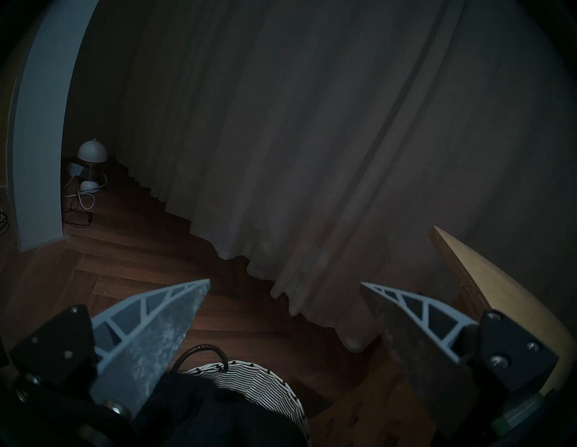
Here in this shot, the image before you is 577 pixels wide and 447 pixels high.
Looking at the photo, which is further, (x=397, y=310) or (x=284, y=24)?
(x=284, y=24)

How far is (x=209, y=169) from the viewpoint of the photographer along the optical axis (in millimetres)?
1186

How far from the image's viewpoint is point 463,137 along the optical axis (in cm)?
71.4

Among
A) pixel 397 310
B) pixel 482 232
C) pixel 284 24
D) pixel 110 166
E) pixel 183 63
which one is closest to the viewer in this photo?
pixel 397 310

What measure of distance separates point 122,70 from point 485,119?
2130 millimetres

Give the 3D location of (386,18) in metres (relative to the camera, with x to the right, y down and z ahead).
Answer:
(0.399, -0.805, 0.697)

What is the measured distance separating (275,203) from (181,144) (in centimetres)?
69.3

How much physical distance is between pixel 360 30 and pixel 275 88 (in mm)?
425

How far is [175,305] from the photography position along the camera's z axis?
81mm

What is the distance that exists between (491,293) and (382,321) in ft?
0.53

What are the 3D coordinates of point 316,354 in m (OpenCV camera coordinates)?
(0.140, 0.597, 0.944)

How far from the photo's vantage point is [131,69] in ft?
4.37

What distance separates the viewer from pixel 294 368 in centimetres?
84.8

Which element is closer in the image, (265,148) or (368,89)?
(368,89)

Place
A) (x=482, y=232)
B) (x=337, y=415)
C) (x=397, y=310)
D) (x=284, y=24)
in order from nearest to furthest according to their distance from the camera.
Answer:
(x=397, y=310) < (x=337, y=415) < (x=482, y=232) < (x=284, y=24)

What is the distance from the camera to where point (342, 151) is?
888 millimetres

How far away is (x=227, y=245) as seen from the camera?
4.033 feet

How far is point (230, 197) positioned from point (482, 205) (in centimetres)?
113.2

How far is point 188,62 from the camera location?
1093 mm

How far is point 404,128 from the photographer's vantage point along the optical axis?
29.83 inches

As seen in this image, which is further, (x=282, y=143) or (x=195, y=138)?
(x=195, y=138)

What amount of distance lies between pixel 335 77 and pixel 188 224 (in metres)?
1.16

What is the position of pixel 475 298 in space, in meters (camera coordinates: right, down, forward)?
(0.158, 0.063, 0.157)
